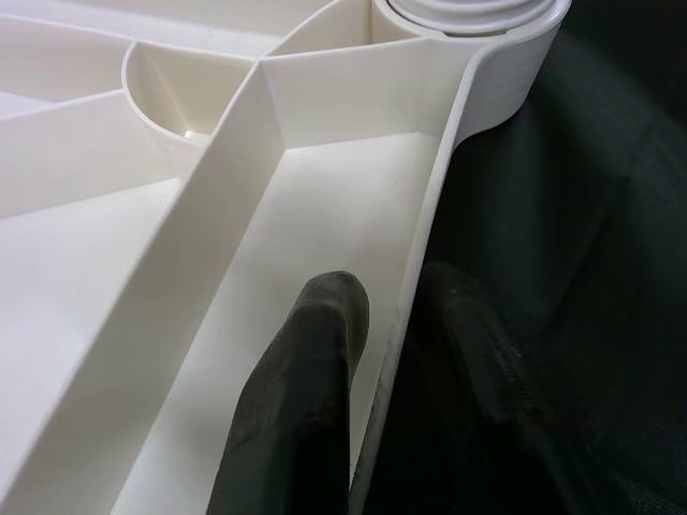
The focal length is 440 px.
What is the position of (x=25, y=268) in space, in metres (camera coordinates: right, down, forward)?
(-0.110, 0.004, 0.149)

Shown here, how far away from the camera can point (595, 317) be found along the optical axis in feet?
0.354

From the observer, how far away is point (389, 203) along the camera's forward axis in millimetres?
140

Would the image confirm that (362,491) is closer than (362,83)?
Yes

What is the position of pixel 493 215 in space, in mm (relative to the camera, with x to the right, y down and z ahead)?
(43, -12, 128)

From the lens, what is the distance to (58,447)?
0.088 metres

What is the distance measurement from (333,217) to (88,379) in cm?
8.1

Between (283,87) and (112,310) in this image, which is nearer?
(112,310)

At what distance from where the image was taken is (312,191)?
0.149 metres

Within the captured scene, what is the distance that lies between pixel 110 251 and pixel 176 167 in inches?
1.43

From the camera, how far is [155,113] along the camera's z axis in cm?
14.8

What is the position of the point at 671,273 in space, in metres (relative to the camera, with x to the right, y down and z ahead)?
(0.083, 0.004, 0.112)

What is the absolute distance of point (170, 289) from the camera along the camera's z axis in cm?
11.5

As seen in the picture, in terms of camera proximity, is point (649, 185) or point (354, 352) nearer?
point (354, 352)

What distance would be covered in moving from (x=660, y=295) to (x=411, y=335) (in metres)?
0.069

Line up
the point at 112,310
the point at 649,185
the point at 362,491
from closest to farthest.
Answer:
the point at 362,491 → the point at 112,310 → the point at 649,185

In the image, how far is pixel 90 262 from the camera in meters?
0.147

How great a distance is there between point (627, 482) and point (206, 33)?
204 mm

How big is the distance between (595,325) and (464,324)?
59mm

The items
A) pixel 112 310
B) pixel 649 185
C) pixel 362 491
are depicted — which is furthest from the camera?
pixel 649 185

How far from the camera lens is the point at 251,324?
0.414 ft

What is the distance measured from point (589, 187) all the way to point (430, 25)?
0.065 metres

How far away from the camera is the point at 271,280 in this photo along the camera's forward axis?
0.438 ft
